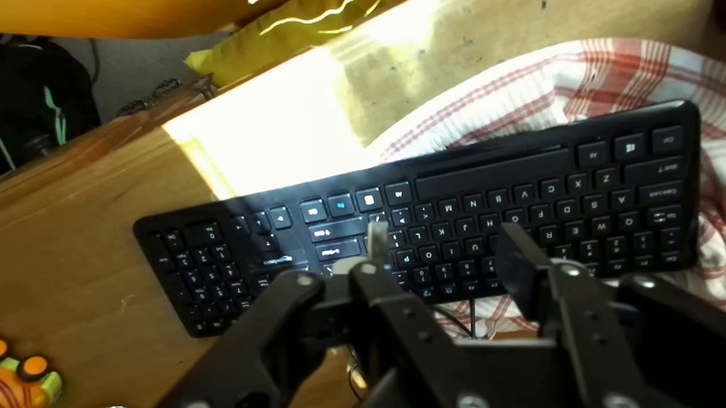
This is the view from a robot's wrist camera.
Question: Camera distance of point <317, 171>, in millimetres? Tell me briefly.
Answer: The range from the camera to point <317, 171> is 350mm.

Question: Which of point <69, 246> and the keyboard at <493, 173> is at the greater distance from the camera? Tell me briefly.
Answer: Measured from the camera, the farther of point <69, 246> and the keyboard at <493, 173> is point <69, 246>.

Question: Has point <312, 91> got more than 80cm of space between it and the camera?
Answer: No

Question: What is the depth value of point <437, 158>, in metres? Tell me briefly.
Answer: Relative to the camera, point <437, 158> sits at a depth of 0.312m.

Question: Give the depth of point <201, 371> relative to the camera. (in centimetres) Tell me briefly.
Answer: In camera coordinates, point <201, 371> has a depth of 8.5cm.

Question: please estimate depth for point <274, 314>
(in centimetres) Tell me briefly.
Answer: In this image, the depth of point <274, 314> is roughly 10.2cm.

